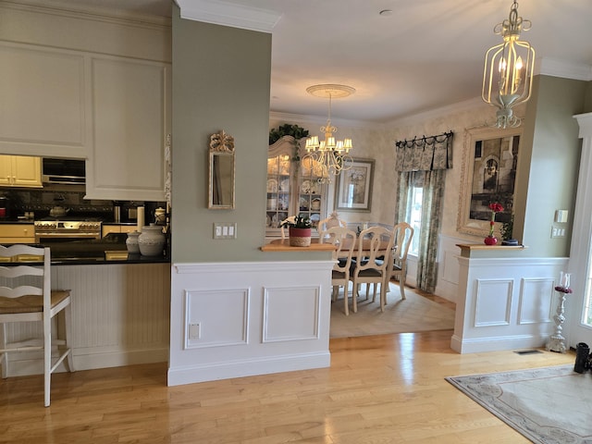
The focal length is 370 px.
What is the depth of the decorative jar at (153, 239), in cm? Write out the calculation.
Opposite edges: (152, 225), (151, 256)
Actual size ≈ 25.7 cm
Apparent size = √((152 - 151)² + (256 - 225)²) = 31 px
Distance = focal length · actual size / apparent size = 370 · 25.7 / 31 = 306.7 cm
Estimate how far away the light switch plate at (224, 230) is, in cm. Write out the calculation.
Opposite edges: (213, 230), (237, 230)
Actual size ≈ 18.2 cm
Apparent size = 237 - 213 = 24 px
Distance = focal length · actual size / apparent size = 370 · 18.2 / 24 = 280.6 cm
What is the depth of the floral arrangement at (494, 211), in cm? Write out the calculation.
Opposite edges: (494, 202), (493, 234)
Actual size ≈ 31.4 cm
Apparent size = √((494 - 493)² + (234 - 202)²) = 32 px
Distance = focal length · actual size / apparent size = 370 · 31.4 / 32 = 363.1 cm
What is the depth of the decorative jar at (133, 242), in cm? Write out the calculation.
Opposite edges: (132, 231), (132, 254)
Actual size ≈ 18.9 cm
Apparent size = 254 - 231 = 23 px
Distance = focal length · actual size / apparent size = 370 · 18.9 / 23 = 304.0 cm
